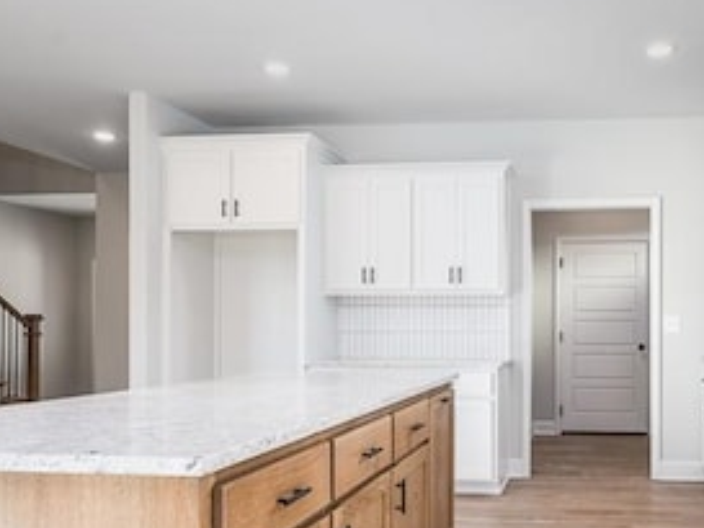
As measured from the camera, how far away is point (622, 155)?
503 cm

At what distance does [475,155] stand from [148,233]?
7.47 ft

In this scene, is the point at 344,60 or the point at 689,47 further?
the point at 344,60

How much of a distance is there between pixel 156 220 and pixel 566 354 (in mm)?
4169

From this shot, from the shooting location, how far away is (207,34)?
13.7 feet

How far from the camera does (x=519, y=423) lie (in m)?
5.11

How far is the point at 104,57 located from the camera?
462 centimetres

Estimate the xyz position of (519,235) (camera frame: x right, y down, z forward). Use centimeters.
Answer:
(125, -21, 520)

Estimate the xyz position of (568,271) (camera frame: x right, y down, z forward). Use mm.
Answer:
(2268, 73, 7247)

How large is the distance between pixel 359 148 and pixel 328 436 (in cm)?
402

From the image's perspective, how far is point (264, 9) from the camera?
378 cm

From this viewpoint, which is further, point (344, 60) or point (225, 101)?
point (225, 101)

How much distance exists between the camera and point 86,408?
2019mm

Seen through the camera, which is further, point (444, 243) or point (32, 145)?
point (32, 145)

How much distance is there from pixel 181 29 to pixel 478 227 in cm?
204

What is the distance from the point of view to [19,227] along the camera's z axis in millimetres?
9860

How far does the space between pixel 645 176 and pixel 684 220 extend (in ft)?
1.39

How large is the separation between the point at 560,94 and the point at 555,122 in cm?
60

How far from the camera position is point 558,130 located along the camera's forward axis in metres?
5.20

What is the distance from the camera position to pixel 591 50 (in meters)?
3.86

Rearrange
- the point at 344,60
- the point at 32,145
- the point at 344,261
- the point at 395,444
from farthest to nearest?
the point at 32,145
the point at 344,261
the point at 344,60
the point at 395,444

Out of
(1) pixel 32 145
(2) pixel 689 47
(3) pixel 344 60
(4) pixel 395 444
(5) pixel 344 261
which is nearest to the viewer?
(4) pixel 395 444

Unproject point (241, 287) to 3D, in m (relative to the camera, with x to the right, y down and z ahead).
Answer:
(-0.74, 0.19, 5.59)
